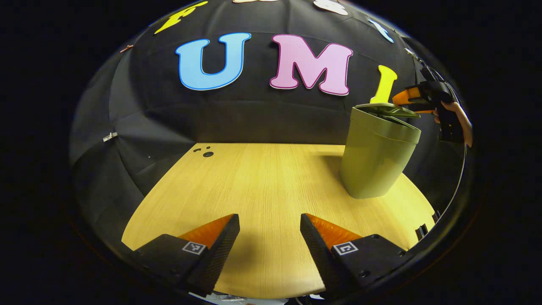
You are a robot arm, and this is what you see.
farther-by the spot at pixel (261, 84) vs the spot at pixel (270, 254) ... 26.4 centimetres.
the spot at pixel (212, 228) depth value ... 10.6 centimetres.
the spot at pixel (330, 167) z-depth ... 55.6 centimetres.
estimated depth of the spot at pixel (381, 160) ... 27.4 centimetres.
